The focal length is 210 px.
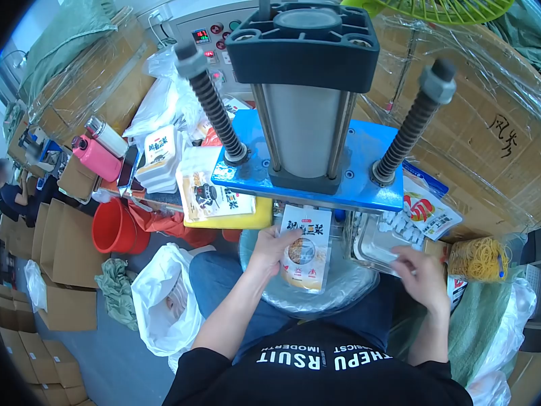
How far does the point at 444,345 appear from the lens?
0.203 metres

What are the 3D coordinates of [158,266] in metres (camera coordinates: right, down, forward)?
(-0.448, 0.252, 0.715)

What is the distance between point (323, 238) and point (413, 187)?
0.192m

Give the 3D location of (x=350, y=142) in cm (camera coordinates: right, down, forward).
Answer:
(9.9, -7.6, 24.0)

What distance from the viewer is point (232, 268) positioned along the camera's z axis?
0.531 meters

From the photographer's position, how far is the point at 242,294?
0.327m

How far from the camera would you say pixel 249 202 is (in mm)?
441

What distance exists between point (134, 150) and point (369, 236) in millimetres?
788

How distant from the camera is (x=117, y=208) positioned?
1003mm

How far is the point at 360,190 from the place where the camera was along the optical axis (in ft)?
0.717

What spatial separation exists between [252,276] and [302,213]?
0.493 ft

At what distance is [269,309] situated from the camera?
0.483 m

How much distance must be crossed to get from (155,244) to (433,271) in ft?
4.913

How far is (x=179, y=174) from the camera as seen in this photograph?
0.426m

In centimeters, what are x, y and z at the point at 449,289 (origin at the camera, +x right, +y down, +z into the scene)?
(38.1, 19.2, 29.4)

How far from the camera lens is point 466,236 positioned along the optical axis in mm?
274

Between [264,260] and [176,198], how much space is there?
318 millimetres

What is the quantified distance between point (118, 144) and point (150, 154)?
0.746ft
